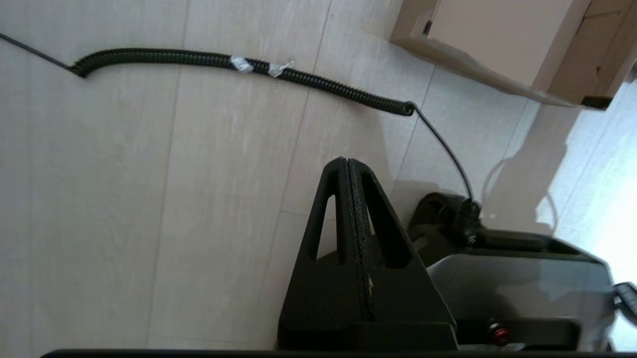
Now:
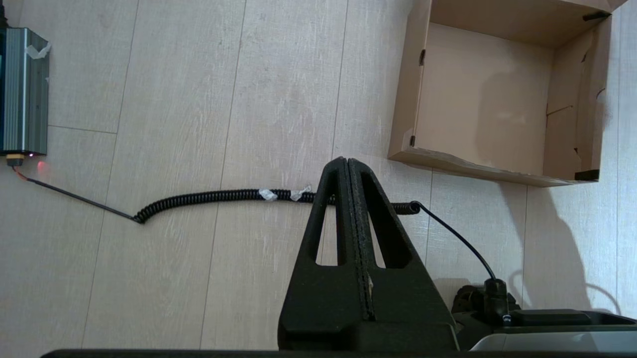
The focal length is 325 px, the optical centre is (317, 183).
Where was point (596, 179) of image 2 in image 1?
[604, 108]
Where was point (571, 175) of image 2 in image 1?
[579, 98]
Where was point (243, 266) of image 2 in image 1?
[208, 143]
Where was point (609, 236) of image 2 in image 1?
[581, 162]
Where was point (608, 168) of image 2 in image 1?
[618, 95]
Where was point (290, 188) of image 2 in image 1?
[269, 60]
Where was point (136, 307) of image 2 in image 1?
[87, 171]
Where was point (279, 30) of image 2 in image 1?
out of view
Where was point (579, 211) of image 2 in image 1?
[566, 133]
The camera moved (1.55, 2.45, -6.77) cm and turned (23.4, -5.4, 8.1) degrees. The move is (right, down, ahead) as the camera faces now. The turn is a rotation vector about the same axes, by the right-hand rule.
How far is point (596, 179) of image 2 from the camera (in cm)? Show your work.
Same point in image 1: (604, 108)
Lens distortion: small
Corrected for the turn = (604, 108) rotated by (-23.4, 5.4, -8.1) degrees = (646, 197)
Disparity in x = 646 - 596 = 50 px
Pixels from centre = 646 - 317 = 329 px
Depth = (focal length × move right - pixels from centre × move ahead) / disparity = (325 × 1.55 - 329 × (-6.77)) / 50 = (503.75 - (-2227.33)) / 50 = 2731.08 / 50 = 54.6 cm
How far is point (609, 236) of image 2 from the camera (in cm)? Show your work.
Same point in image 1: (581, 162)
Lens distortion: small
Corrected for the turn = (581, 162) rotated by (-23.4, 5.4, -8.1) degrees = (651, 257)
Disparity in x = 651 - 609 = 42 px
Pixels from centre = 651 - 317 = 334 px
Depth = (focal length × move right - pixels from centre × move ahead) / disparity = (325 × 1.55 - 334 × (-6.77)) / 42 = (503.75 - (-2261.18)) / 42 = 2764.93 / 42 = 65.8 cm
